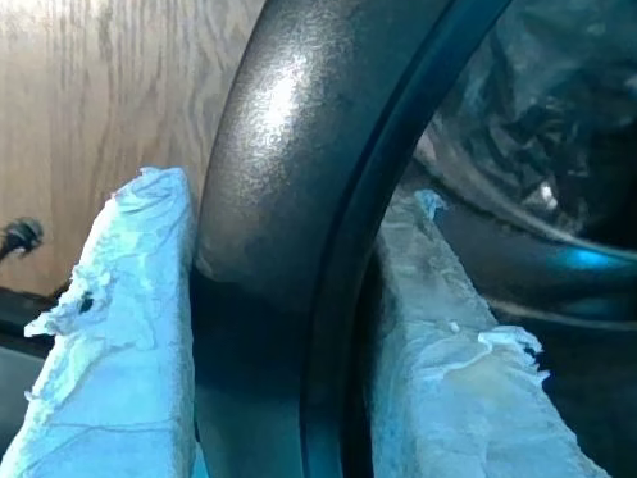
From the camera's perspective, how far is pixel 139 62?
0.734 m

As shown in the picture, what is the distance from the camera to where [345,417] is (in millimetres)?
126

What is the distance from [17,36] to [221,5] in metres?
0.214

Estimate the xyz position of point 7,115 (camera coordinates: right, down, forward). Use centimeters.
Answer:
(-31.2, -12.4, 79.5)

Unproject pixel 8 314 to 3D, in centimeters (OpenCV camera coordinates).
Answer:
(-23.0, 5.6, 58.8)

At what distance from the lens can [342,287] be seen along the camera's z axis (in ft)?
0.383

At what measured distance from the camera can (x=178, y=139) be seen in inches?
29.45

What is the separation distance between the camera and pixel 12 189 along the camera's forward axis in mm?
822

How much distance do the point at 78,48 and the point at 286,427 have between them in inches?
27.24

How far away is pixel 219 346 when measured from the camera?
0.404 ft

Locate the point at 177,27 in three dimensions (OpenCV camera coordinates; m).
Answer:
(-0.124, -0.184, 0.713)

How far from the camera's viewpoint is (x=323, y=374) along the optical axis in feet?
0.395

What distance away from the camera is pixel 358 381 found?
0.126 meters

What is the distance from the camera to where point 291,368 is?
0.120 m
